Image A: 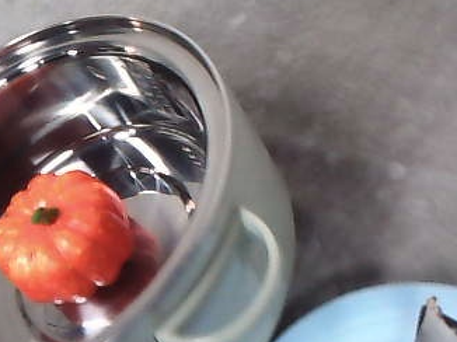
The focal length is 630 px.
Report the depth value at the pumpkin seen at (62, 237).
34.5cm
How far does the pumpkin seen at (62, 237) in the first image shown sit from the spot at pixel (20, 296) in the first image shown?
8.7cm
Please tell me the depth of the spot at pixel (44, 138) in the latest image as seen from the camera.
42.7cm
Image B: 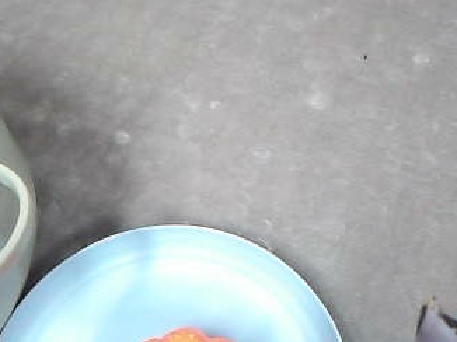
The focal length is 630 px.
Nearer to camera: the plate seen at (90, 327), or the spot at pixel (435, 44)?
The plate seen at (90, 327)
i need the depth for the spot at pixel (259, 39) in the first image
53.4cm
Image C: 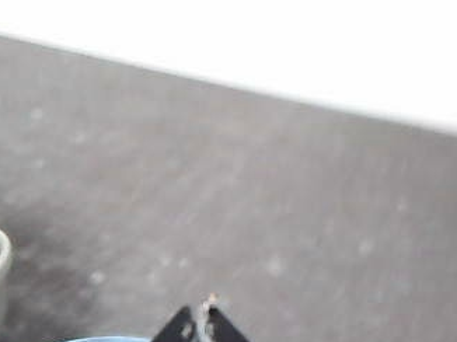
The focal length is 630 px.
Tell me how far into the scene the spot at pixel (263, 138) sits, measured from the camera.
72.5cm
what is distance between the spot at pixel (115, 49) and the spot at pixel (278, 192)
40.8cm
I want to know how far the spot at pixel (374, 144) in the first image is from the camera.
43.7cm
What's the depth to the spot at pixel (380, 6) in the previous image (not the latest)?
52.5cm
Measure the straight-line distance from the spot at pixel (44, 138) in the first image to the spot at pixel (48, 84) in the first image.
4.0cm
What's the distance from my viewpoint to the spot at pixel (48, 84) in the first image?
40.6cm
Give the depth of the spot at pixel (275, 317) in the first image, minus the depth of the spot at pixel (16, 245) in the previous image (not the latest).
7.2cm
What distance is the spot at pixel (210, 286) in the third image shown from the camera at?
49.5cm
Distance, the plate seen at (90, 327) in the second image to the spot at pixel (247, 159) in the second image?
15.8cm
